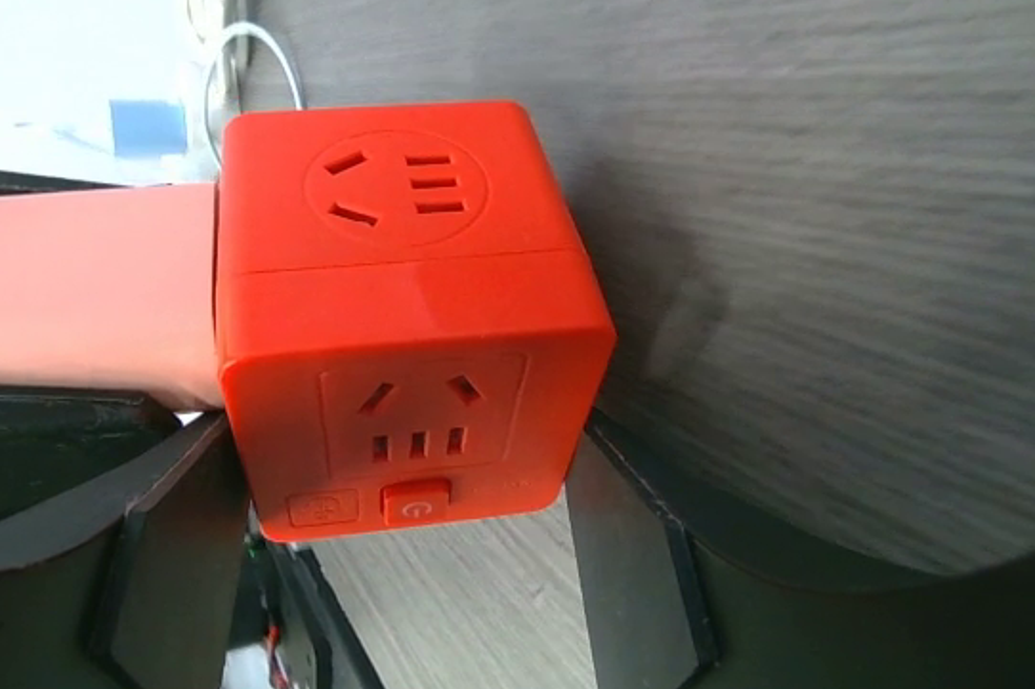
**The orange-red cube socket at column 417, row 336: how wide in m?**
About 0.056 m.

**Let me know the depth of the orange-red cube socket at column 417, row 336. Give it in m.**
About 0.104 m.

